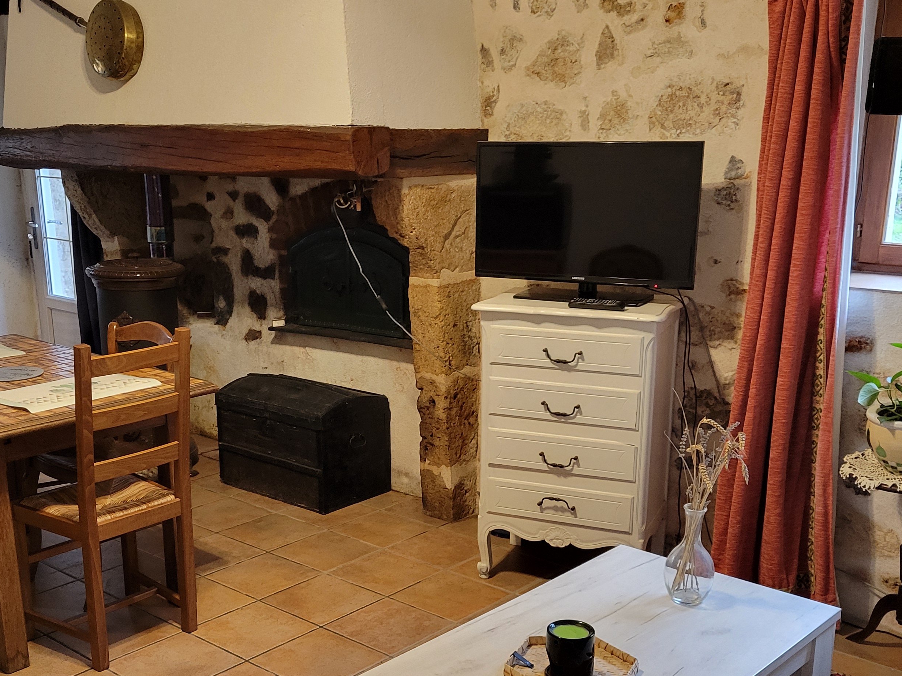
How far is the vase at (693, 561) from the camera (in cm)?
266.3
